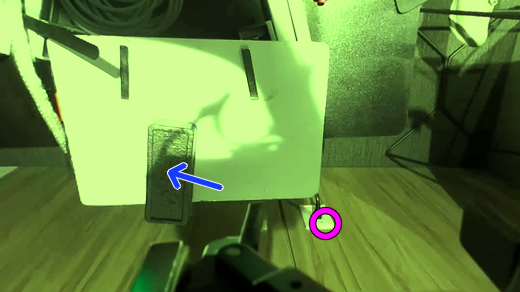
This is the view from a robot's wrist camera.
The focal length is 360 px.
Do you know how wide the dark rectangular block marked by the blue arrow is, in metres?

0.056 metres

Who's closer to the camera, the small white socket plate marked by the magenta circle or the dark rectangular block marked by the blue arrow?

The dark rectangular block

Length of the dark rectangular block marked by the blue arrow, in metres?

0.122 metres

